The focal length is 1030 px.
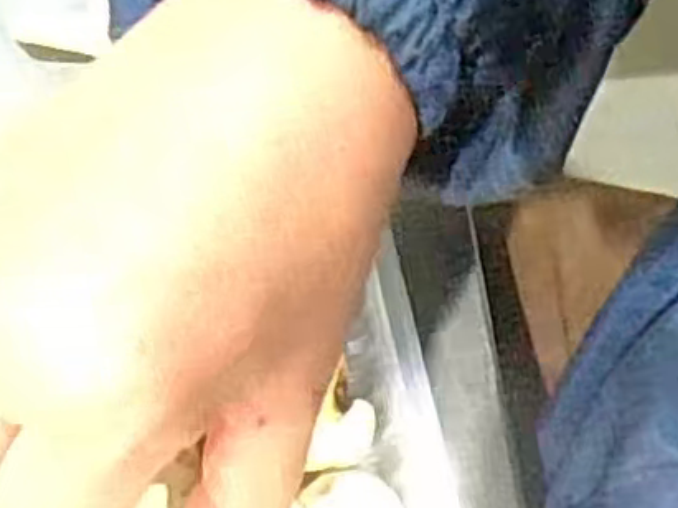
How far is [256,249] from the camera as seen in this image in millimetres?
185

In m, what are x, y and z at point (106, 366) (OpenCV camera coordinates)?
(-0.041, 0.020, 0.178)

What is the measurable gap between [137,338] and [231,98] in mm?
50

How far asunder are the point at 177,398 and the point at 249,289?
0.077 feet

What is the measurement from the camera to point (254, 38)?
0.197 m

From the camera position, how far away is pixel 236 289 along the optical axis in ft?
0.602

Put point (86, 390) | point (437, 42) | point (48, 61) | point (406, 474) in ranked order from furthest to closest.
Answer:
point (48, 61) > point (406, 474) > point (437, 42) > point (86, 390)

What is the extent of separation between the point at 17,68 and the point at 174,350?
25.1cm

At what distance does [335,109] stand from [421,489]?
0.454 ft

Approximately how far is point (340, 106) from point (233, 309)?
0.043 metres

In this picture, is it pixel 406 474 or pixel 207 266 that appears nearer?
pixel 207 266

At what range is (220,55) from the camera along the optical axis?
200 mm

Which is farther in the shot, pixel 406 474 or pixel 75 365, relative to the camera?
pixel 406 474

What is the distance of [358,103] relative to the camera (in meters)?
0.193

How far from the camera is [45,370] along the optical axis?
0.181 metres

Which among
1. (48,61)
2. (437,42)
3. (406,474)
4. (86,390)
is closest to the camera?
(86,390)

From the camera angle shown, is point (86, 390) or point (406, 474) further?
point (406, 474)

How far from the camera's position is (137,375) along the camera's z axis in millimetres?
178

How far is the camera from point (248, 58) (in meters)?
0.197

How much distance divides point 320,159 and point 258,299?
0.093ft

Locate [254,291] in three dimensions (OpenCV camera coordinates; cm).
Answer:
(-1.5, 0.7, 18.5)

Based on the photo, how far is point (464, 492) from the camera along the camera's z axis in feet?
0.967

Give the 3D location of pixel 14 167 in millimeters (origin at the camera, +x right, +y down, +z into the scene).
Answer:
(-65, -17, 203)
